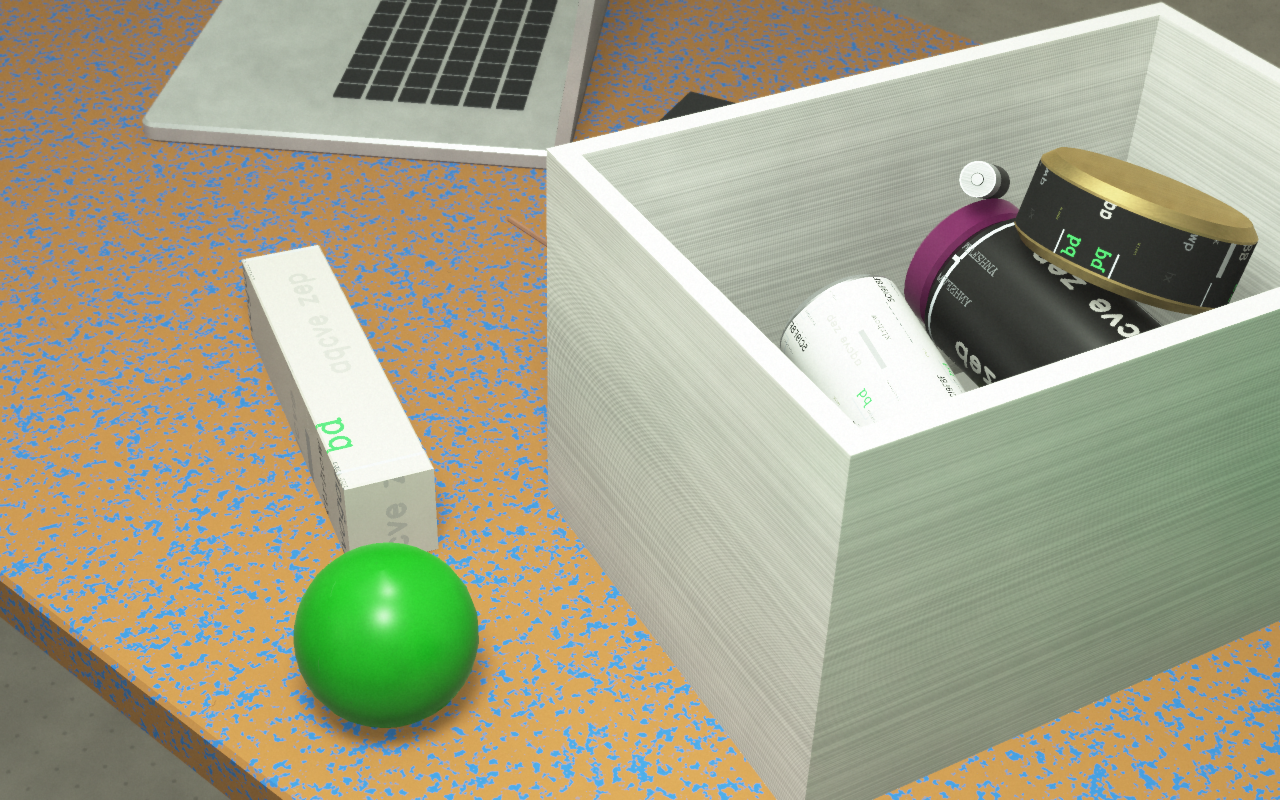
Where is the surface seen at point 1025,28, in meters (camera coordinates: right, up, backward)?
(0.560, 0.540, -2.519)

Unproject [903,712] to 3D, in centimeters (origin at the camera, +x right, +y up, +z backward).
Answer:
(9.1, -10.7, -59.6)

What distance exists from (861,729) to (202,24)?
71.1 cm

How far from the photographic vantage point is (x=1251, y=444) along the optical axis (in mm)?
610

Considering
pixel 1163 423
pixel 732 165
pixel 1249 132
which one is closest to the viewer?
pixel 1163 423

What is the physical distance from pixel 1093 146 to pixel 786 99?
6.94 inches

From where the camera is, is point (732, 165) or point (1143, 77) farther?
point (1143, 77)

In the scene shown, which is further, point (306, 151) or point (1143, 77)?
point (306, 151)

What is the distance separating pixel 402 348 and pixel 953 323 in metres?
0.277

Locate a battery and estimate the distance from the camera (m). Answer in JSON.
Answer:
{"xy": [984, 180], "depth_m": 0.672}

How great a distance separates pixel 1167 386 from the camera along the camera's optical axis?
56.4 centimetres

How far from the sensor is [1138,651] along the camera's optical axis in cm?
65.4

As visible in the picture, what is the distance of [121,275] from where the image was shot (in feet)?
2.855

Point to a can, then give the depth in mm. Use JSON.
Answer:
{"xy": [1135, 231], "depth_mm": 614}

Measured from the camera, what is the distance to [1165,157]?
0.770 m

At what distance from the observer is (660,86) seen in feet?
3.442

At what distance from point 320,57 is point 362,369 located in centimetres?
36.5

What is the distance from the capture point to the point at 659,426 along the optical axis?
0.619 meters

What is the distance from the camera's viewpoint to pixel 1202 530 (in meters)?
0.627
